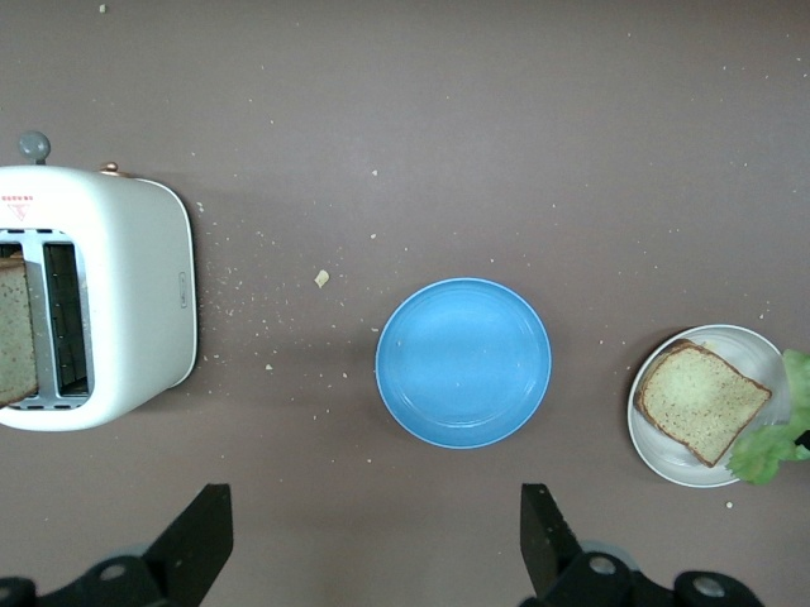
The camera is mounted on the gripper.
How far is the toaster at pixel (132, 296) from the fingertips, broken down into sideways, up-down and forward-back?
225 millimeters left, then 51 millimeters up, then 255 millimeters forward
